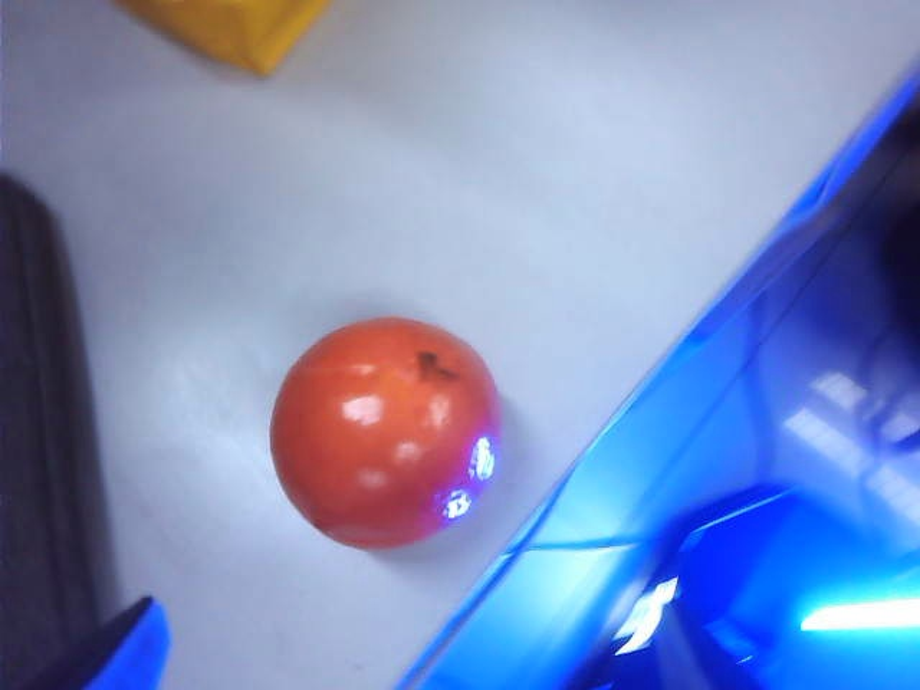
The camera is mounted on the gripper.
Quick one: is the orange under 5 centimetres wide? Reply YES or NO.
NO
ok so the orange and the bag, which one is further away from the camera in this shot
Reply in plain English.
the bag
